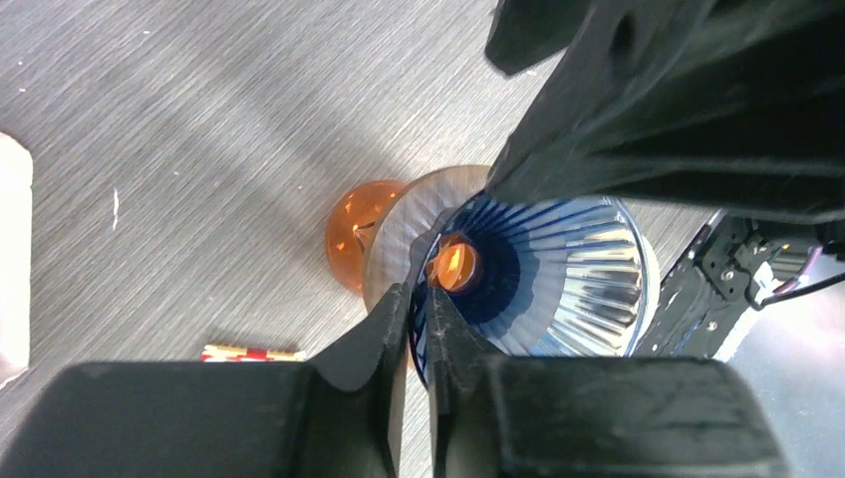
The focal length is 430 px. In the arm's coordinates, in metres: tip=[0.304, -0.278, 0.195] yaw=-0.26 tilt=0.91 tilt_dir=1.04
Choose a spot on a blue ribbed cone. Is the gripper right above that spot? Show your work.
Blue ribbed cone: at (553, 303)
Spot straight below the gripper: (343, 265)
Gap right in the picture ≈ 0.062 m
Gap up in the picture ≈ -0.007 m
Picture right, in the arm's axes = (cos(yaw), sin(yaw)) = (cos(-0.26), sin(-0.26)) = (0.966, -0.257)
Picture up, in the arm's axes = (-sin(yaw), cos(yaw)) = (0.257, 0.966)
Move = gap right · picture right + gap up · picture up = 0.062 · (0.966, -0.257) + (-0.007) · (0.257, 0.966) = (0.058, -0.023) m
Target = tip + move = (0.304, -0.278) + (0.058, -0.023) = (0.362, -0.301) m
Length of the move = √(0.058² + (-0.023)²) = 0.062 m
Lined up (within 0.02 m)? 0.062 ≥ 0.02, so no
